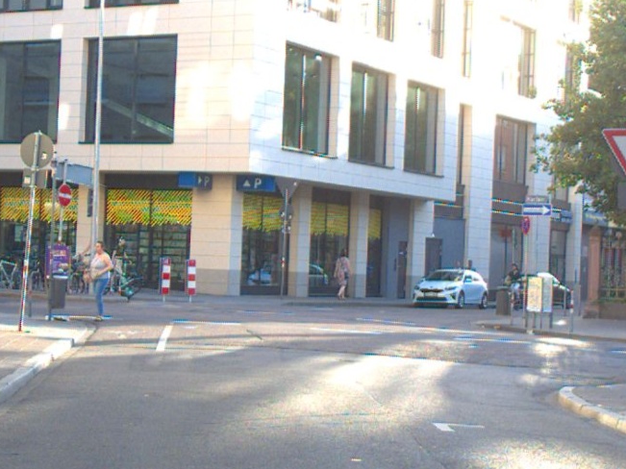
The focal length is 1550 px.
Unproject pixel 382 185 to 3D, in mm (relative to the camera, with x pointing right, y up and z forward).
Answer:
(2541, 1740, 57813)

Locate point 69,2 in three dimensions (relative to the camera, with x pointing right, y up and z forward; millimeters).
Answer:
(-8293, 7537, 52399)

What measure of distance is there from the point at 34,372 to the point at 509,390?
18.8ft

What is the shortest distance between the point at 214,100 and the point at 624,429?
35517mm

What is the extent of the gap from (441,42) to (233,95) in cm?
1630

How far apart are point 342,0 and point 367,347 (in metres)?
30.8

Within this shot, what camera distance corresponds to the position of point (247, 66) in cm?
4922

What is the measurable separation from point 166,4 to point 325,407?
36.8 m

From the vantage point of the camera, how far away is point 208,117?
49.7 meters

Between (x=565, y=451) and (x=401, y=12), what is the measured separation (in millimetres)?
47069

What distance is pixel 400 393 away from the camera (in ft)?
57.1

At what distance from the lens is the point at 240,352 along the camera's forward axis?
75.5 ft

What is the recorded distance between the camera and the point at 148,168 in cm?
5085

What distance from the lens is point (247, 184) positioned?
50.9 meters

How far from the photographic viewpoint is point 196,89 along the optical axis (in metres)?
49.9

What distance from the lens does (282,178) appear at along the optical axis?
50.8m

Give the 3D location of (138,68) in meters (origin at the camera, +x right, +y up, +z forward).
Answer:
(-8.75, 7.98, 77.73)

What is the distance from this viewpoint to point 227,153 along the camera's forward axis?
49448 mm
